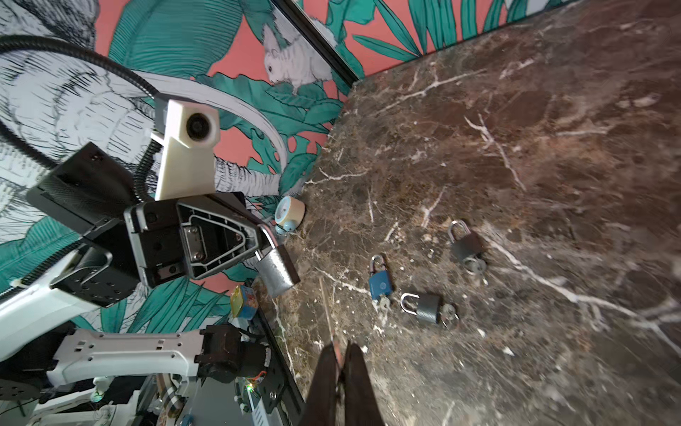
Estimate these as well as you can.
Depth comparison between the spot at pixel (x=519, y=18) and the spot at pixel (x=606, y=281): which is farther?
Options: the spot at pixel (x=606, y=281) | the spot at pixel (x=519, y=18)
the spot at pixel (x=519, y=18)
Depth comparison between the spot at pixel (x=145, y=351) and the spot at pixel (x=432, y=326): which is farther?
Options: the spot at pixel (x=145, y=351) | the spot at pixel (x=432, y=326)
the spot at pixel (x=145, y=351)
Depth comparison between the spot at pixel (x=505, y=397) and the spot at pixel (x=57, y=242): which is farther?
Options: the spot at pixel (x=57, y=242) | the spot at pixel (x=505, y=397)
the spot at pixel (x=57, y=242)
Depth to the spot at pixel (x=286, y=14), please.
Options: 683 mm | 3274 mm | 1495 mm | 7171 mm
683 mm
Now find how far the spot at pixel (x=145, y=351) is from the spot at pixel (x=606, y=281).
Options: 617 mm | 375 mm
617 mm
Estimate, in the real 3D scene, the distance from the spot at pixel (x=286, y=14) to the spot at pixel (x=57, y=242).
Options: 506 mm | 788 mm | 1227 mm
788 mm
